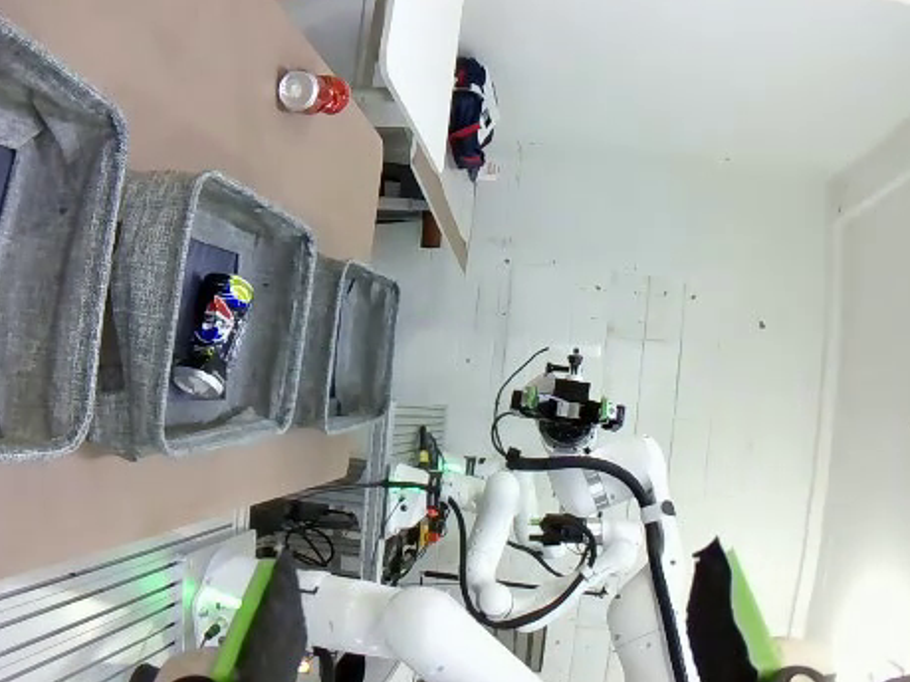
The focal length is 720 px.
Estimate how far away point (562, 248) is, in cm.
364.0
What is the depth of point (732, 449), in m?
3.441
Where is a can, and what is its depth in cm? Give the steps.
Pixel: (225, 296)
Edge pixels: (194, 397), (232, 276)
Size in the image = √((232 − 194)² + (397 − 276)²) = 127 px
True size ≈ 12.0 cm
Distance = focal length × true size / size in the image = 720 × 12.0 / 127 = 68.0 cm
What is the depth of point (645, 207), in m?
3.561
